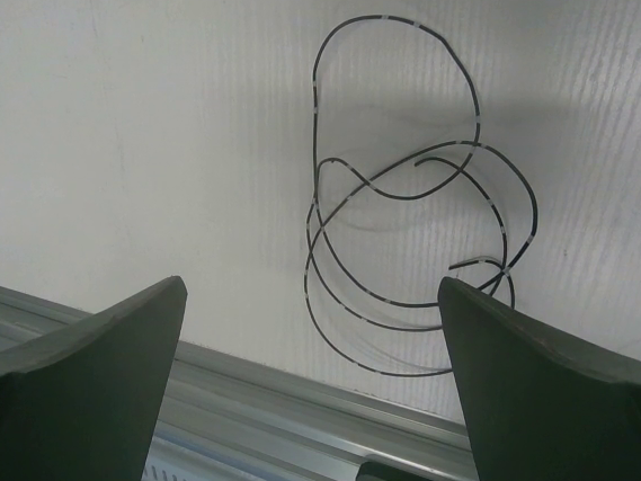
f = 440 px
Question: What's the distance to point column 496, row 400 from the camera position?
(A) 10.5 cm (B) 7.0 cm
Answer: A

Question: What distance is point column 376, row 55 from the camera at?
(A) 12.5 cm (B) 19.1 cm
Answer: B

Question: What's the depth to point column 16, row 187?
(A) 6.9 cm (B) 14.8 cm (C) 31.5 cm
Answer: C

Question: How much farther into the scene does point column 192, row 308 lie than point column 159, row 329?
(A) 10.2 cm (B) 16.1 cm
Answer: B

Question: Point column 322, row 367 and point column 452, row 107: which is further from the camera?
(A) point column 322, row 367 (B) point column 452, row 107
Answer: A

